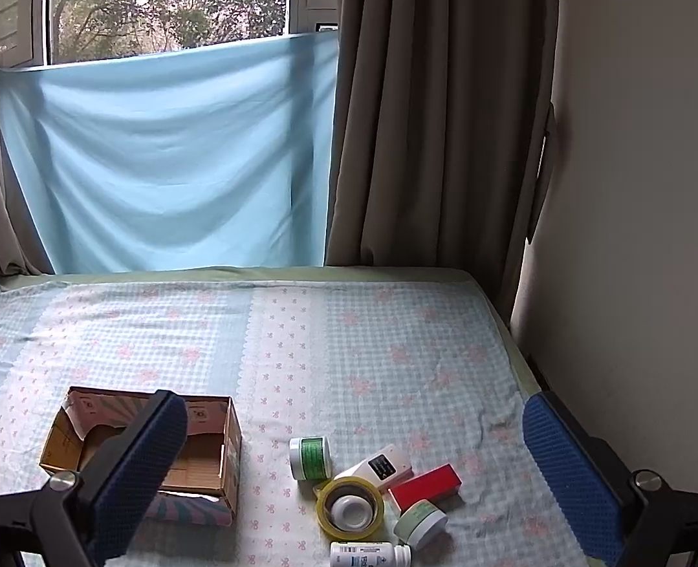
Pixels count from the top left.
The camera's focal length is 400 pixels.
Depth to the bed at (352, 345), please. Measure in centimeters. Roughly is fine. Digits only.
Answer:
76
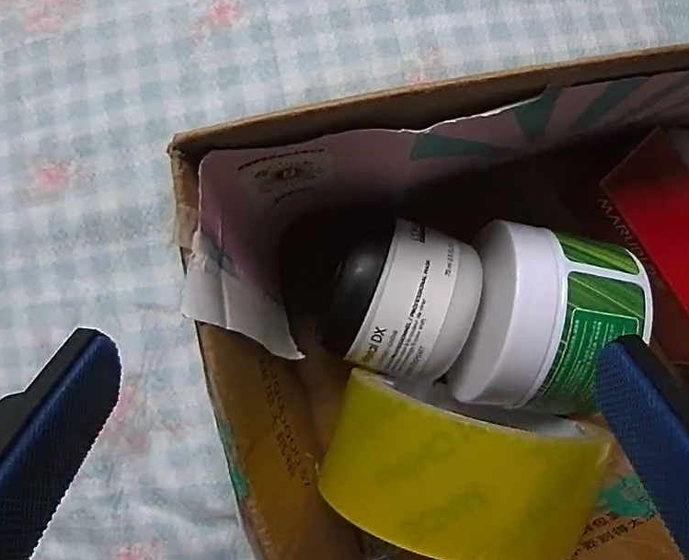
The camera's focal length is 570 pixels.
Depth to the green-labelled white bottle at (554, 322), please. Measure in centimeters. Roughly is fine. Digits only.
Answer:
17
